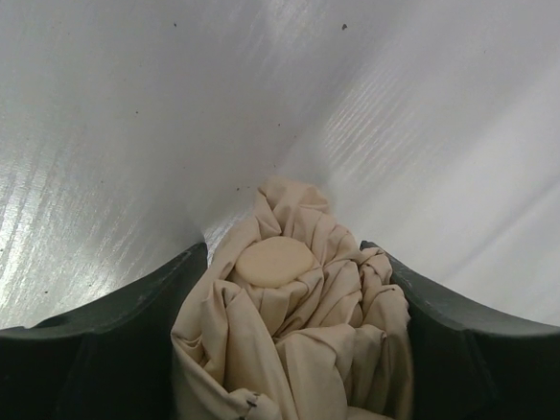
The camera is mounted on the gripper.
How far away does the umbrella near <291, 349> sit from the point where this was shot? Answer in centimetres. roughly 8 centimetres
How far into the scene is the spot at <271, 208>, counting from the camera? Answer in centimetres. roughly 12 centimetres
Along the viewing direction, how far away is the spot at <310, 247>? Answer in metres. roughly 0.11 metres
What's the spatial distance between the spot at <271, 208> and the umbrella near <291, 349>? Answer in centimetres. roughly 5 centimetres
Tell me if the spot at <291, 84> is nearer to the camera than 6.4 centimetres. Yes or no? no
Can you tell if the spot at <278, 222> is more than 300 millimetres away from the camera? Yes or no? no
